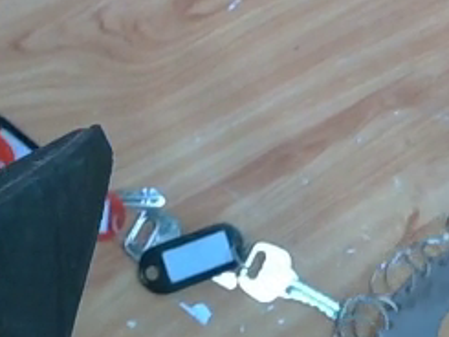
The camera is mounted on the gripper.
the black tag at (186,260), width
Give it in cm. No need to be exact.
roughly 2 cm
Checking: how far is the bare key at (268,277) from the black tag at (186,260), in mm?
Around 39 mm.
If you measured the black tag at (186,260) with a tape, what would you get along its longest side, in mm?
I make the black tag at (186,260) about 47 mm.
